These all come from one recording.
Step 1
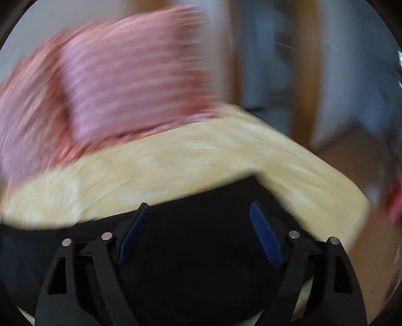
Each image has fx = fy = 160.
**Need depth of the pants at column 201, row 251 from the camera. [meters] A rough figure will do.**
It's about 0.14m away.

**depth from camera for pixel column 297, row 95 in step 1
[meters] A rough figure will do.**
Close to 1.11m.

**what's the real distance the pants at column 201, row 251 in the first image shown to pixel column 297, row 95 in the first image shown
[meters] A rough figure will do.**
It's about 1.49m.

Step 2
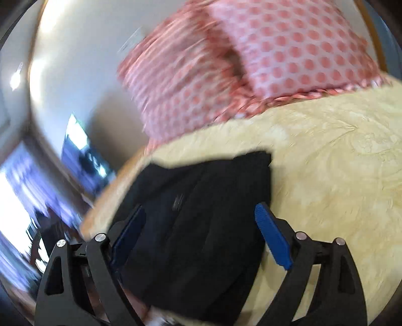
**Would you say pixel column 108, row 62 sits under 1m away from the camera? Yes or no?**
Yes.

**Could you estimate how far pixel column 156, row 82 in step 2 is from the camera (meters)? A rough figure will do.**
Roughly 0.49m from the viewpoint.

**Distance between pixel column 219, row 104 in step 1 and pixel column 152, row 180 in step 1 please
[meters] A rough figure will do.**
Estimated: 0.35m.

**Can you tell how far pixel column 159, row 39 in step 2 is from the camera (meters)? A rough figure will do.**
About 0.41m from the camera.

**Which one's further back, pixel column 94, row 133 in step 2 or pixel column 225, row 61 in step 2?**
Pixel column 94, row 133 in step 2.

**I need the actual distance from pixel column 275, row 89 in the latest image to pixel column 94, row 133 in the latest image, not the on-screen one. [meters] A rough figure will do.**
Around 1.25m, point to point.

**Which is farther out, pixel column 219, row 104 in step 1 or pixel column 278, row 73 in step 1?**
I think pixel column 278, row 73 in step 1.

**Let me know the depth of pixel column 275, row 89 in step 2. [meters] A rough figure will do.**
About 0.32m from the camera.

